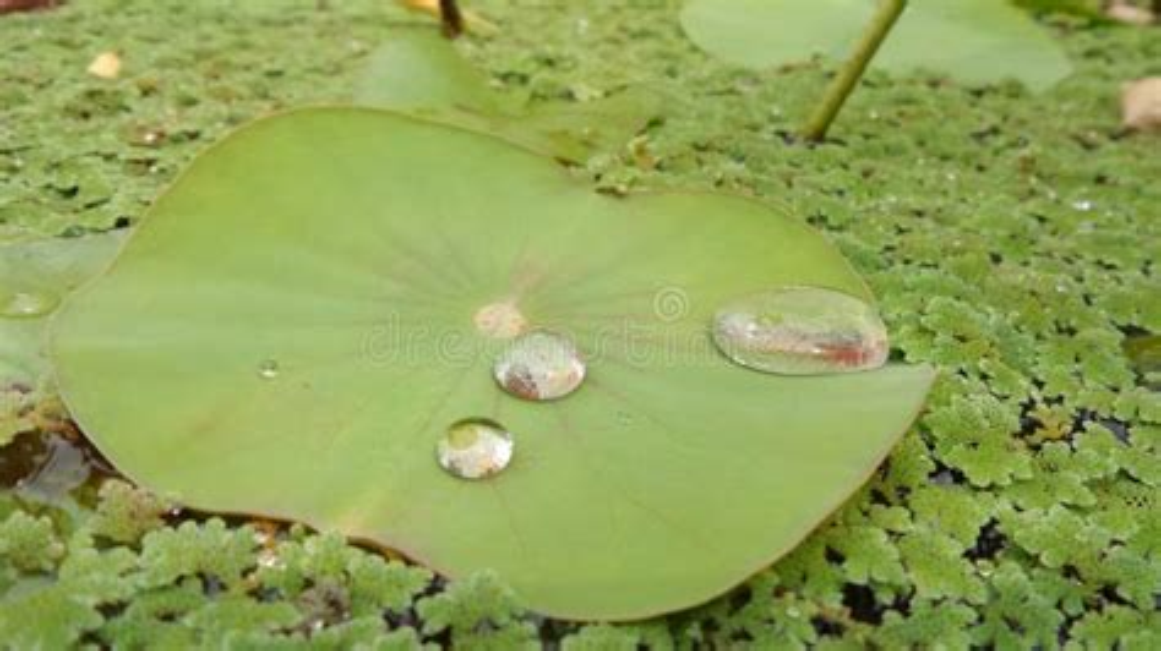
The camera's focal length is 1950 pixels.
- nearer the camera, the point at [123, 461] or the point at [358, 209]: the point at [123, 461]
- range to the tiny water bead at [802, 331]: 24.8 centimeters
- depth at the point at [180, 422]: 23.3 centimeters
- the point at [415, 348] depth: 24.5 centimeters
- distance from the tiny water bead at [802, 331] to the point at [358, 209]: 6.3 centimeters
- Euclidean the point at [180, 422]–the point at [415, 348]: 3.1 centimeters
